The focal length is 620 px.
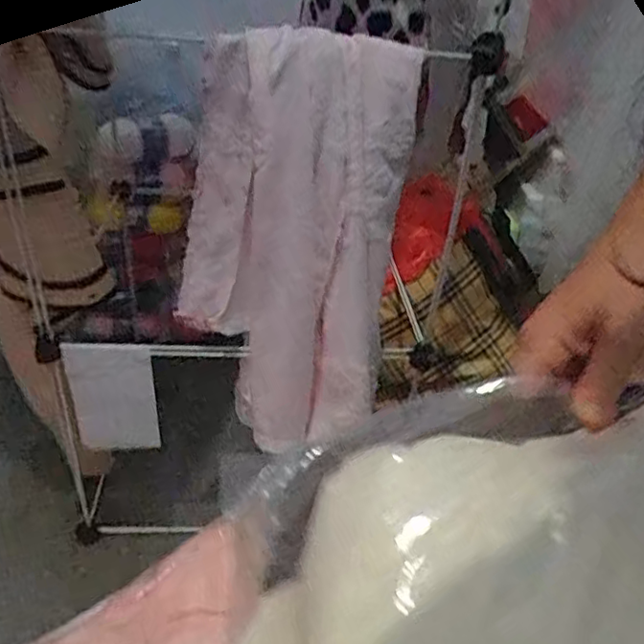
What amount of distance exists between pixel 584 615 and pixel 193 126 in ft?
3.45

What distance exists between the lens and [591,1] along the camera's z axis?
3.427ft

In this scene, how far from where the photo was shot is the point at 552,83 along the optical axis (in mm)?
1113

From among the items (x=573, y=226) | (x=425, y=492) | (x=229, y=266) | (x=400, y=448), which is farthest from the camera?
(x=573, y=226)

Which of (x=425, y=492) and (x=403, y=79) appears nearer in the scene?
(x=425, y=492)

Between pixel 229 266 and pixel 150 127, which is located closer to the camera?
pixel 229 266

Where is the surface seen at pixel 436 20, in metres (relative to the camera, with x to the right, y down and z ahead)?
(0.126, -0.331, 0.684)

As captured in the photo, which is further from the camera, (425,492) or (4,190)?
(4,190)

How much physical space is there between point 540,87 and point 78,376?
0.91 meters

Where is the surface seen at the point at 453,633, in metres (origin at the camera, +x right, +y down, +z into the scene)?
(0.046, 0.109, 0.217)

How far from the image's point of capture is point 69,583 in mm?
957

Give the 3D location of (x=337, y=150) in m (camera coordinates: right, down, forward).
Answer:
(0.015, -0.158, 0.577)

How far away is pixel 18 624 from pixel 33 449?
0.25 meters

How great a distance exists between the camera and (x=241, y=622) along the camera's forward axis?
0.76 meters

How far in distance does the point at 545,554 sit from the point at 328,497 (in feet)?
0.32

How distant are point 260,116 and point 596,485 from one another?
42.6 cm

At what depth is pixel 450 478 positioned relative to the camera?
271mm

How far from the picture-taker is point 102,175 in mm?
1042

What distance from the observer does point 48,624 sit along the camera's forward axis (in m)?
0.94

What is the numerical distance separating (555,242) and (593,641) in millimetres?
1185

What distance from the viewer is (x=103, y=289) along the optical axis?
2.431 feet

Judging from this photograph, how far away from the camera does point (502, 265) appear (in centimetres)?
107.0

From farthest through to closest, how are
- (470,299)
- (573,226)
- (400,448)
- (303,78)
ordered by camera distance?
1. (573,226)
2. (470,299)
3. (303,78)
4. (400,448)
